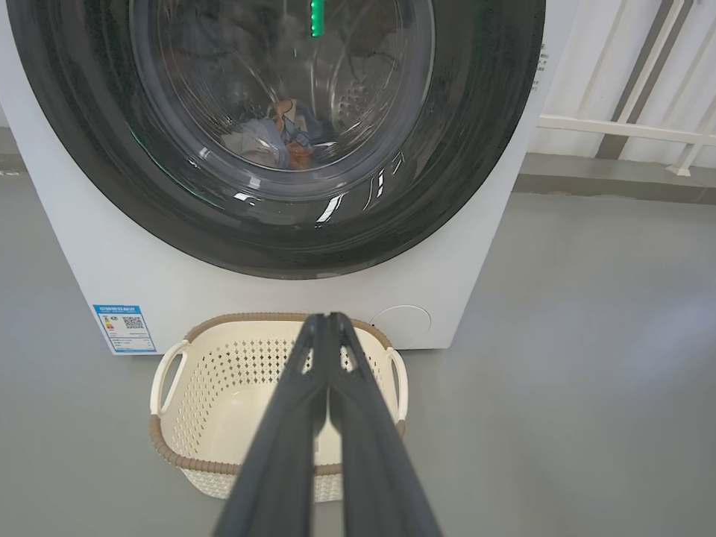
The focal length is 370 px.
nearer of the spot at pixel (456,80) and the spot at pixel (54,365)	the spot at pixel (456,80)
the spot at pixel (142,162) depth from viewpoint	34.8 centimeters
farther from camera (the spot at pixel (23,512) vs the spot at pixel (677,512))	the spot at pixel (677,512)
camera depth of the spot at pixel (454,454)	51.1 centimeters
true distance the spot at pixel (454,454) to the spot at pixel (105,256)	53.6 centimeters
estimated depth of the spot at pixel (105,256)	43.9 centimeters
